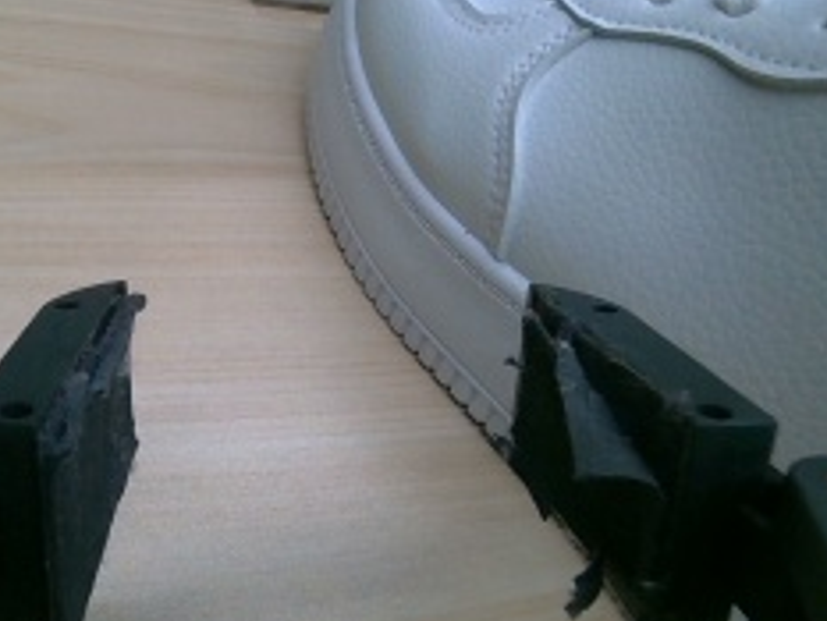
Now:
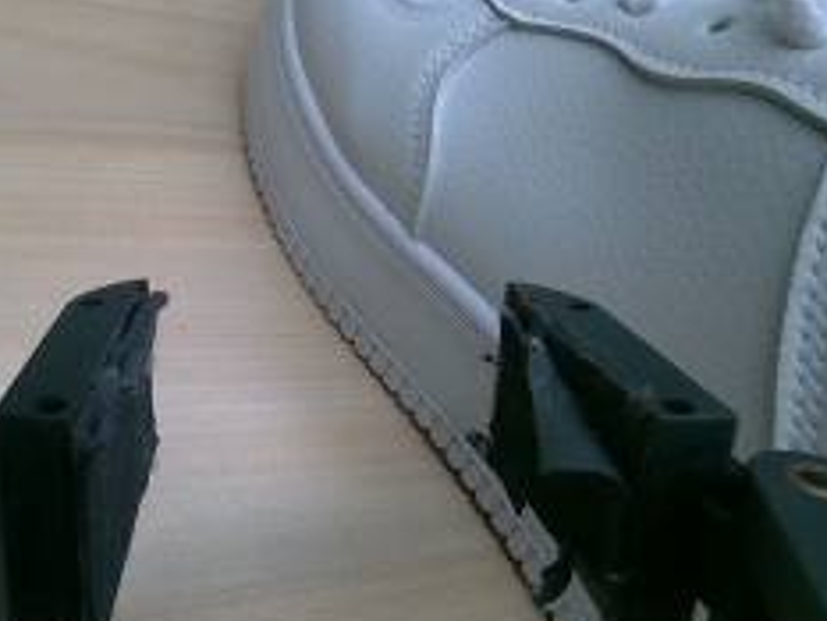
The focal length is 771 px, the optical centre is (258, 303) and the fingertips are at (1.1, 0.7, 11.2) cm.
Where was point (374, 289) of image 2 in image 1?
[455, 314]
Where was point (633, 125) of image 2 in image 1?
[741, 133]
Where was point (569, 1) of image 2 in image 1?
[657, 5]
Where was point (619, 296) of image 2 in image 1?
[734, 318]
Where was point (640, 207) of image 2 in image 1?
[754, 221]
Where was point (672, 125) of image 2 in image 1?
[788, 131]
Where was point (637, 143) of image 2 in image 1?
[746, 152]
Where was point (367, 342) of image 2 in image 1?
[449, 370]
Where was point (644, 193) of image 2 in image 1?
[758, 205]
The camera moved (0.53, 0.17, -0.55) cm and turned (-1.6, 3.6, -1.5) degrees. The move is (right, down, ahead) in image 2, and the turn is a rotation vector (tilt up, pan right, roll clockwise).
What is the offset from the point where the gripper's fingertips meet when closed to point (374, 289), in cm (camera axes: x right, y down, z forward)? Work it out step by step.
In image 1: (455, 314)
Lens distortion: small
Corrected for the turn = (455, 314) rotated by (1.6, -3.6, 1.5) degrees = (404, 297)
Shift in x = 404 − 374 = 30 px
Pixels from centre = 404 − 258 = 146 px
Depth = (focal length × move right − pixels from centre × move ahead) / shift = (771 × 0.53 − 146 × (-0.55)) / 30 = (408.63 − (-80.3)) / 30 = 488.93 / 30 = 16.3 cm
Right of the camera = (x − centre x) × depth / focal length = (374 − 258) × 16.3 / 771 = 2.5 cm
Down from the camera = (y − centre y) × depth / focal length = (289 − 303) × 16.3 / 771 = -0.3 cm
Offset = (right, down, depth) − fingertips = (2.5, -0.3, 16.3) − (1.1, 0.7, 11.2) = (1.4, -1.0, 5.1) cm
Is that point where the fingertips would close? no
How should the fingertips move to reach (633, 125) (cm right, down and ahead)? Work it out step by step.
In image 1: (741, 133)
Lens distortion: small
Corrected for the turn = (741, 133) rotated by (1.6, -3.6, 1.5) degrees = (683, 129)
Shift in x = 683 − 633 = 50 px
Pixels from centre = 683 − 258 = 425 px
Depth = (focal length × move right − pixels from centre × move ahead) / shift = (771 × 0.53 − 425 × (-0.55)) / 50 = (408.63 − (-233.75)) / 50 = 642.38 / 50 = 12.8 cm
Right of the camera = (x − centre x) × depth / focal length = (633 − 258) × 12.8 / 771 = 6.2 cm
Down from the camera = (y − centre y) × depth / focal length = (125 − 303) × 12.8 / 771 = -3.0 cm
Offset = (right, down, depth) − fingertips = (6.2, -3.0, 12.8) − (1.1, 0.7, 11.2) = (5.1, -3.7, 1.6) cm
Is that point where the fingertips would close? no
